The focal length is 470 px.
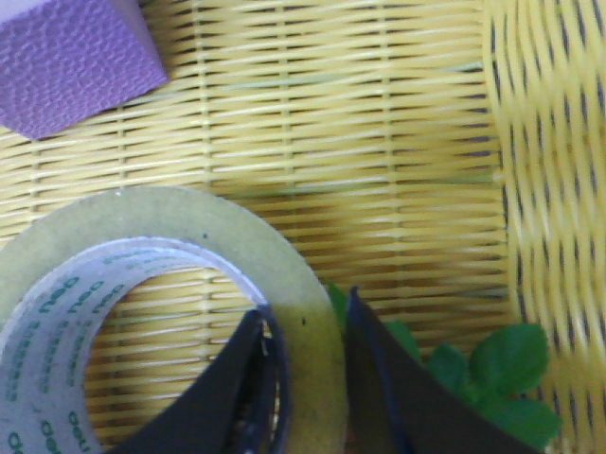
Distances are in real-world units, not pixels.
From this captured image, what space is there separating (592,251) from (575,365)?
0.112ft

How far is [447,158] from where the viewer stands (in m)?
0.17

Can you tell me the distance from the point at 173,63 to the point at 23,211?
0.279ft

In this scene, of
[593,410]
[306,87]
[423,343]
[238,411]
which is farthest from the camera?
[306,87]

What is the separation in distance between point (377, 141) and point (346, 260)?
4.7cm

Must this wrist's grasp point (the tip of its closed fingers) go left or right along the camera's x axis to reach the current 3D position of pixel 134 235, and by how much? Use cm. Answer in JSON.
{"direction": "left", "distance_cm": 4.8}

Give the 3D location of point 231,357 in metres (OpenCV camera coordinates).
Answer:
(-0.013, 0.027, 0.089)

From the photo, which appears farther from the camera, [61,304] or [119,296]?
[119,296]

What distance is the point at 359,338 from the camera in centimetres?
9.7

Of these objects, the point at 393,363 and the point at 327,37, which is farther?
the point at 327,37

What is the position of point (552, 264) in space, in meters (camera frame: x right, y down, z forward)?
(0.078, 0.015, 0.145)

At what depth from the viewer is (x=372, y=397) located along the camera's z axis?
3.21 inches

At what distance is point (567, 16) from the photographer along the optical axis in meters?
0.14

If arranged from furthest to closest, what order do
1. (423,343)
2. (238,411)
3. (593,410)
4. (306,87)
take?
(306,87), (423,343), (593,410), (238,411)

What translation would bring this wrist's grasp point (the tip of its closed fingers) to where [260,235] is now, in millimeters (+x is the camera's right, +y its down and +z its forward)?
(-13, -27, 6)

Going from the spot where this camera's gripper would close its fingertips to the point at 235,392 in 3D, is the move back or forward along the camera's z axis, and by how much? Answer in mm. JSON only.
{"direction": "back", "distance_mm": 39}

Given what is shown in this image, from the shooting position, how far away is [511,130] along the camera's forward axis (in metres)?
0.16

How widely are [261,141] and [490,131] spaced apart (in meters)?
0.09

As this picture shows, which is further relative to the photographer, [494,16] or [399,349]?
[494,16]

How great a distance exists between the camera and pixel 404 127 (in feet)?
0.59

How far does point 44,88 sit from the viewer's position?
0.16 meters

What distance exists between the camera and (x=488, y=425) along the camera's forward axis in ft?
0.22

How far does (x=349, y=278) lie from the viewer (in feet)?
0.56

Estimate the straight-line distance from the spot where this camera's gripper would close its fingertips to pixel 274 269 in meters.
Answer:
0.02

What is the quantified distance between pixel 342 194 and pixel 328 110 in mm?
35

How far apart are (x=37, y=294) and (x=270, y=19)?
0.439ft

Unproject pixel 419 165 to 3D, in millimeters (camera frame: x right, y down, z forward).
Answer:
(45, -19, 176)
